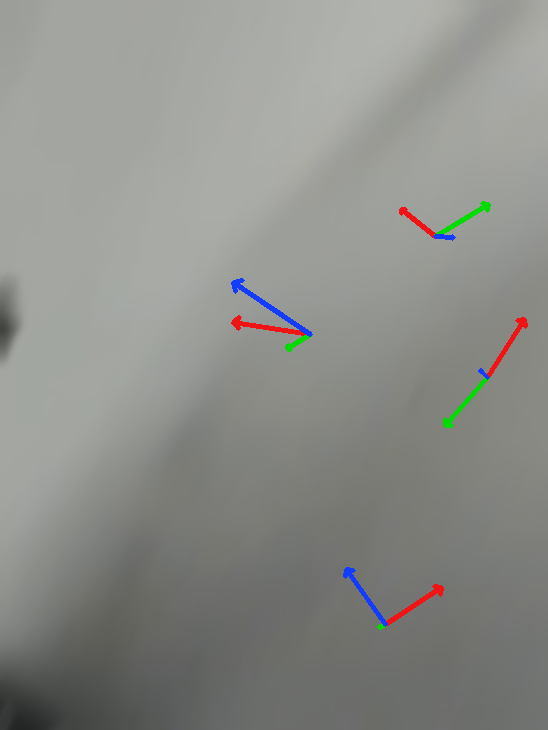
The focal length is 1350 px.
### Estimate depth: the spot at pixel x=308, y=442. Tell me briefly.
I'd say 19.3 centimeters.

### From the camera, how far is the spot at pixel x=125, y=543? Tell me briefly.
Around 21.4 centimeters.

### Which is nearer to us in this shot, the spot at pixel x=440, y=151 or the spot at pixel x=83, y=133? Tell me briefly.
The closer one is the spot at pixel x=440, y=151.

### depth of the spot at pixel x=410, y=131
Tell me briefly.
About 19.9 centimeters from the camera.

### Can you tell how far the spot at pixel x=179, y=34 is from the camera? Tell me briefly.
About 24.5 centimeters.

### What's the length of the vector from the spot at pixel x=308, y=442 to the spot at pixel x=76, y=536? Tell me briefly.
My estimate is 5.0 centimeters.

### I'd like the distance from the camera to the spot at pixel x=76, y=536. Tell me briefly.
Looks like 22.2 centimeters.

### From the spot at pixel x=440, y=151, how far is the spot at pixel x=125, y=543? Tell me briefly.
The distance is about 7.7 centimeters.

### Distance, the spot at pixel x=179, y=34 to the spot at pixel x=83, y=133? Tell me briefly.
The distance is about 2.7 centimeters.

